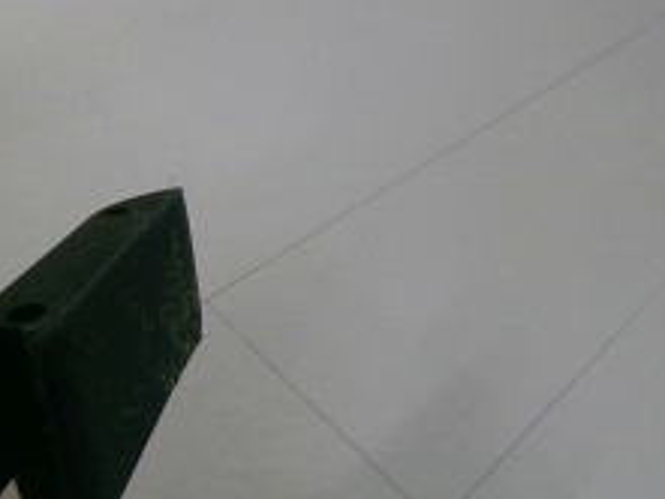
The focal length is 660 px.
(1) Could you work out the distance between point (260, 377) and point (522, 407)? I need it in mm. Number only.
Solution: 71
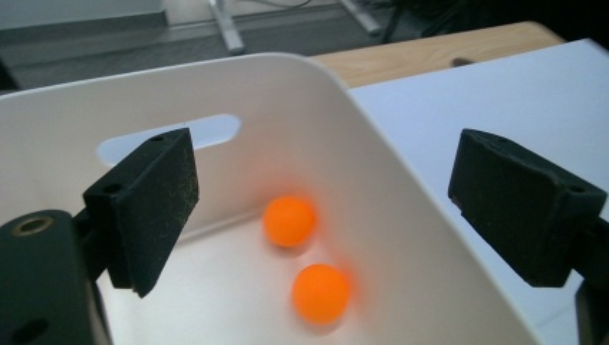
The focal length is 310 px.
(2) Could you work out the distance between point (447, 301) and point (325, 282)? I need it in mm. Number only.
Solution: 99
